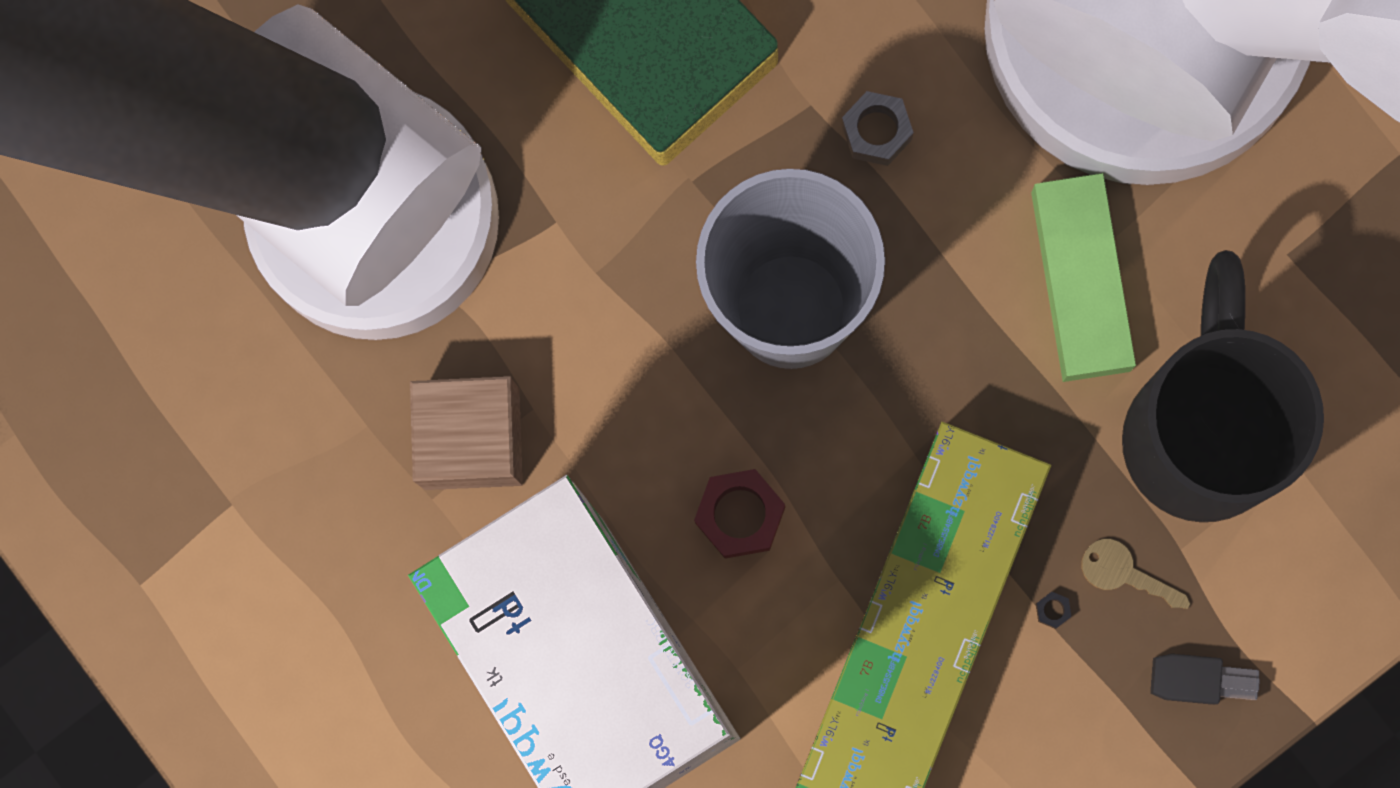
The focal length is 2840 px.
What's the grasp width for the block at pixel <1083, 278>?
2.9 centimeters.
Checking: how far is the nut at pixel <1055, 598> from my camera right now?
113.4 centimeters.
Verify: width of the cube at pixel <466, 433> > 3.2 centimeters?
Yes.
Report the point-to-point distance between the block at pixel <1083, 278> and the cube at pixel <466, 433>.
25.5 centimeters.
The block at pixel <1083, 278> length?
8.1 centimeters.
